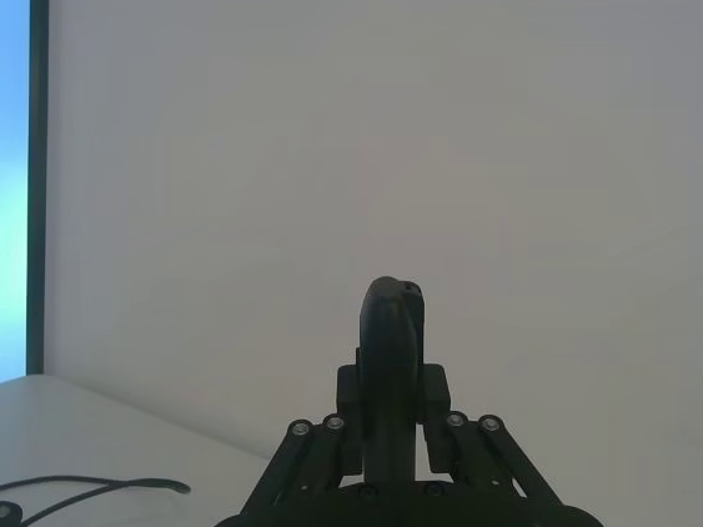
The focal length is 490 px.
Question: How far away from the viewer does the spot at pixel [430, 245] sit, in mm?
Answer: 518 mm

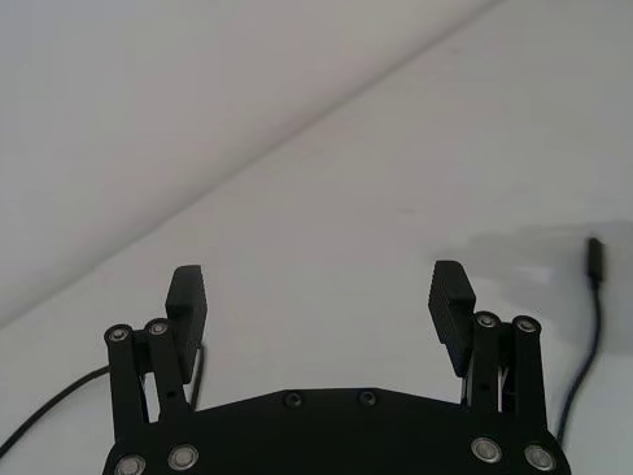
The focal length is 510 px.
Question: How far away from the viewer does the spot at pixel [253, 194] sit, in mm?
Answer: 491 mm

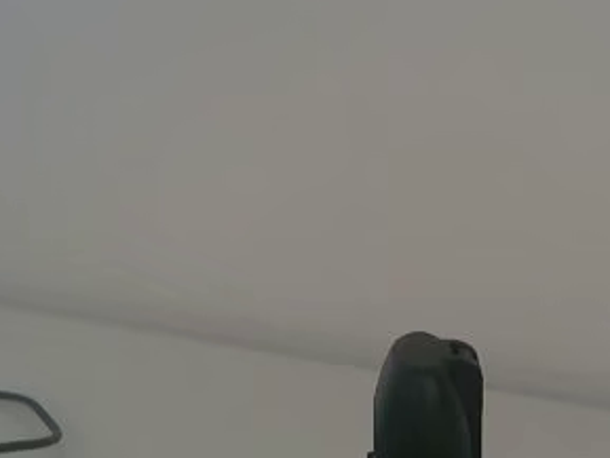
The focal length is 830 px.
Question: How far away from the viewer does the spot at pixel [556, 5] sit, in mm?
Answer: 439 mm

